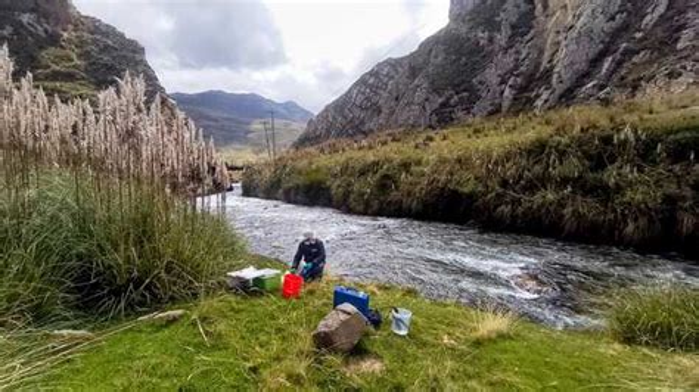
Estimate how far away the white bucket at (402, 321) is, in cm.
601.6
